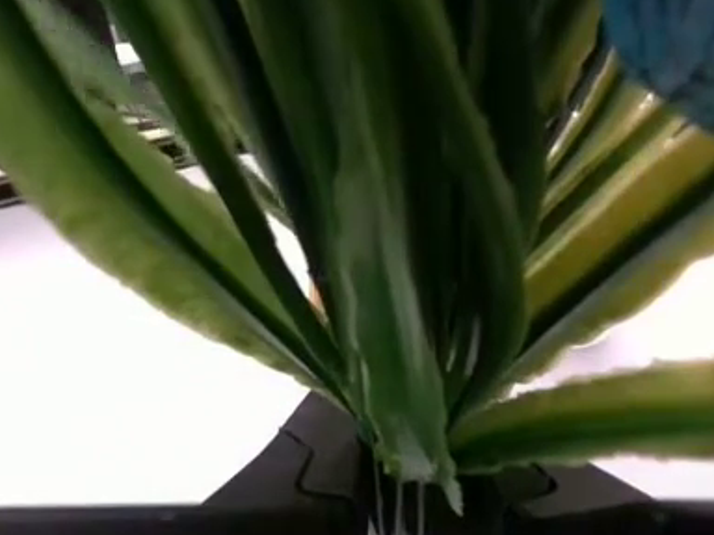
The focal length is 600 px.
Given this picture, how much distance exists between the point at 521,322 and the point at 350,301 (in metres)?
0.021

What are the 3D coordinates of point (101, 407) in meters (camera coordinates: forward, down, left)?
(0.318, 0.076, 0.139)

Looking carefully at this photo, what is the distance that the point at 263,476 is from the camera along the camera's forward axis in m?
0.062

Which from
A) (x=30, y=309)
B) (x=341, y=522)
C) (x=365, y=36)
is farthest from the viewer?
(x=30, y=309)

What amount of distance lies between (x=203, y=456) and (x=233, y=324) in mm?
238

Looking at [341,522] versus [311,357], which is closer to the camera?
[341,522]

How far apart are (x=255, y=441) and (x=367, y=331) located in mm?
242

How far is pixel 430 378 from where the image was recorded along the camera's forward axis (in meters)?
0.077

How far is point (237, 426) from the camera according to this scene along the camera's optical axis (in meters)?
0.305

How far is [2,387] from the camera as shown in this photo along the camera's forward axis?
1.095ft

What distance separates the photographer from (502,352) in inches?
2.95

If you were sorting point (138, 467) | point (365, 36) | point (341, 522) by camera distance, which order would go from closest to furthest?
point (341, 522)
point (365, 36)
point (138, 467)

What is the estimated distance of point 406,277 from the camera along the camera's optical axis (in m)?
0.071

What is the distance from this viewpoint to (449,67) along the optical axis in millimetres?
63

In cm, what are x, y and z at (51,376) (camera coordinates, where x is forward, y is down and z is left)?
(33.9, 6.3, 17.8)

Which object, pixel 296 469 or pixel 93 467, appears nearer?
pixel 296 469

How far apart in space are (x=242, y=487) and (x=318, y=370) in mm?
22

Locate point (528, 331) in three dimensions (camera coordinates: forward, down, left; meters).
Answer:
(0.076, 0.008, -0.021)

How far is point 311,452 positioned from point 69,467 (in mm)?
271

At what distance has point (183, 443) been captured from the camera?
0.298 meters

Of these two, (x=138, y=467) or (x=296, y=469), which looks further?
(x=138, y=467)

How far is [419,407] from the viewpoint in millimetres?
79

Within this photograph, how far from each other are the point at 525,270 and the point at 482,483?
25mm
